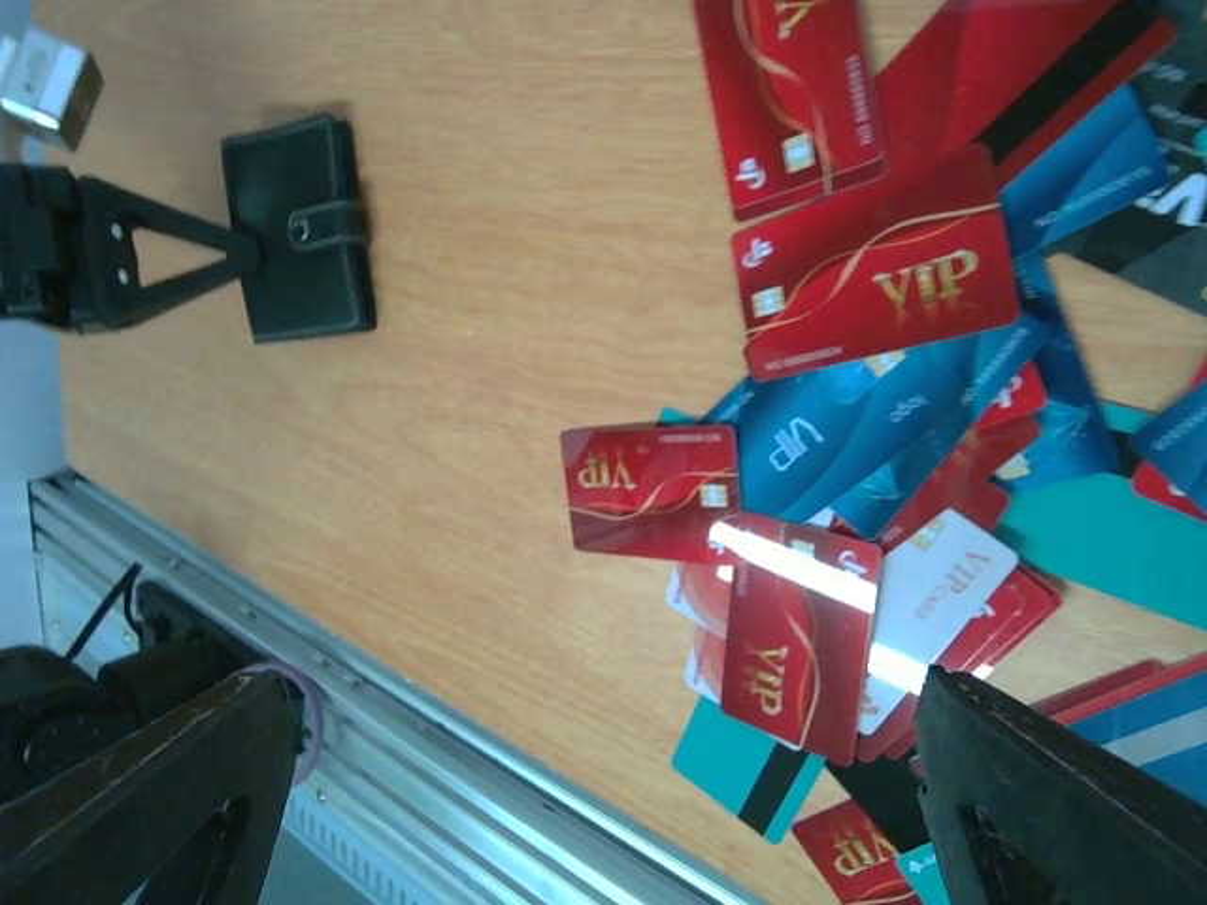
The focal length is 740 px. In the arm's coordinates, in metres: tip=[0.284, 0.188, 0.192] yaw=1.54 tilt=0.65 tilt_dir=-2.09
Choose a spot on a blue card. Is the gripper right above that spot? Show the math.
Blue card: pixel (1107, 161)
Going straight down, the gripper lands at: (910, 479)
Error right in the image ~ 0.045 m
Error up in the image ~ 0.091 m
Image right, in the arm's axes = (cos(yaw), sin(yaw)) = (cos(1.54), sin(1.54)) = (0.031, 1.000)
Image up, in the arm's axes = (-sin(yaw), cos(yaw)) = (-1.000, 0.031)
Move = error right * image right + error up * image up = 0.045 * (0.031, 1.000) + 0.091 * (-1.000, 0.031) = (-0.090, 0.048) m
New position = tip + move = (0.284, 0.188) + (-0.090, 0.048) = (0.194, 0.236) m
Length of the move = sqrt((-0.090)**2 + 0.048**2) = 0.102 m
Lined up (within 0.02 m)? 0.102 >= 0.02, so no
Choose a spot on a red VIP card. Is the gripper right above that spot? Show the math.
Red VIP card: pixel (647, 489)
Going straight down, the gripper lands at: (910, 479)
Error right in the image ~ -0.100 m
Error up in the image ~ -0.017 m
Image right, in the arm's axes = (cos(yaw), sin(yaw)) = (cos(1.54), sin(1.54)) = (0.031, 1.000)
Image up, in the arm's axes = (-sin(yaw), cos(yaw)) = (-1.000, 0.031)
Move = error right * image right + error up * image up = -0.100 * (0.031, 1.000) + (-0.017) * (-1.000, 0.031) = (0.014, -0.101) m
New position = tip + move = (0.284, 0.188) + (0.014, -0.101) = (0.298, 0.087) m
Length of the move = sqrt(0.014**2 + (-0.101)**2) = 0.102 m
Lined up (within 0.02 m)? 0.102 >= 0.02, so no
